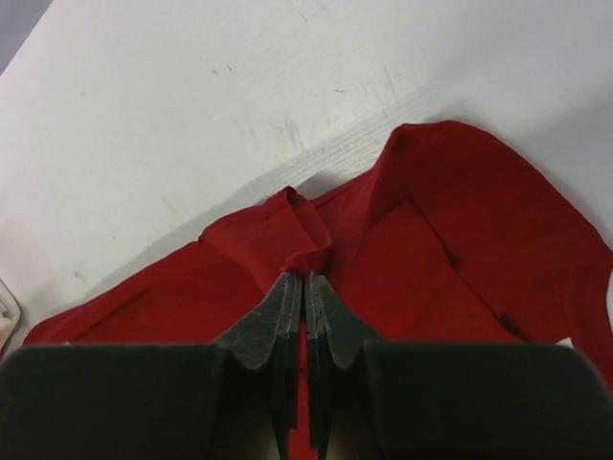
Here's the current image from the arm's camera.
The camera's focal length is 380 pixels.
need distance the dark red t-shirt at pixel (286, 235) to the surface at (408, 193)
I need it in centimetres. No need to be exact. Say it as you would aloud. Eleven centimetres
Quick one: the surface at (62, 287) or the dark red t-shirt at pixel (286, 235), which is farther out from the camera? The surface at (62, 287)
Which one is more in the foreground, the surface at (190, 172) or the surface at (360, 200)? The surface at (360, 200)
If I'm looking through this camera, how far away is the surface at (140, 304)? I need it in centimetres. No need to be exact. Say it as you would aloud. Forty-four centimetres
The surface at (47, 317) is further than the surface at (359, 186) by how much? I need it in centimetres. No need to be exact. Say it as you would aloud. Twenty-seven centimetres
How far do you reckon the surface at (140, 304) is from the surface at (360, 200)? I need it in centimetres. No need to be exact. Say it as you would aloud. Thirty centimetres
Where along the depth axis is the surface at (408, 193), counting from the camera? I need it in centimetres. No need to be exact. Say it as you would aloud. Twenty-eight centimetres
